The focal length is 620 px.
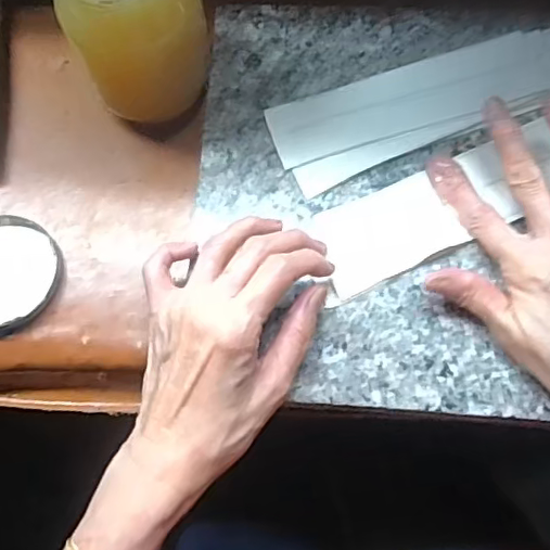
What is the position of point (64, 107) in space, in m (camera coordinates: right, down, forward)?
(-0.145, -0.115, 0.414)

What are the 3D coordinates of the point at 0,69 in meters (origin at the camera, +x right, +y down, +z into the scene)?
(-0.189, -0.141, 0.409)

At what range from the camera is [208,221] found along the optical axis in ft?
1.25

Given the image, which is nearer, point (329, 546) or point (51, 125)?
point (51, 125)

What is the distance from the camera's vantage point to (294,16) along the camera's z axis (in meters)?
0.41

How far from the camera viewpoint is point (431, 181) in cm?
37.3

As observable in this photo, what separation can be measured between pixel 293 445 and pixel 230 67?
0.31 meters

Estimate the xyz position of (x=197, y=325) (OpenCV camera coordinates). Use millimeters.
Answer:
(-38, 25, 304)

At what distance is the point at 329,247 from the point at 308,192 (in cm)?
3.7

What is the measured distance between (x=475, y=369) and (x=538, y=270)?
6.3cm

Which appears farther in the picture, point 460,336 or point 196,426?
point 460,336

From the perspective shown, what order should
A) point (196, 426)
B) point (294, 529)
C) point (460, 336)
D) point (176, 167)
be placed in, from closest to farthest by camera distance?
1. point (196, 426)
2. point (460, 336)
3. point (176, 167)
4. point (294, 529)

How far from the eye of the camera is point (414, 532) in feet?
1.71

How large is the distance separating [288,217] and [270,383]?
10.6cm

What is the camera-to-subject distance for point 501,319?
0.33 meters

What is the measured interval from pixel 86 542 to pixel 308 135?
0.848ft

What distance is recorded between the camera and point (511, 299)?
1.112 ft

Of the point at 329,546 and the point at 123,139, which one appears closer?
the point at 123,139

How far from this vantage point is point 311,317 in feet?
1.09

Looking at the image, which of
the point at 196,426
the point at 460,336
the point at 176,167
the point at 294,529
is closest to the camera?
the point at 196,426

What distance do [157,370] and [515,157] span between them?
0.23m

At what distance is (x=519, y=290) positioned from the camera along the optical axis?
1.090 feet

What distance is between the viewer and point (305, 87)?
1.308ft
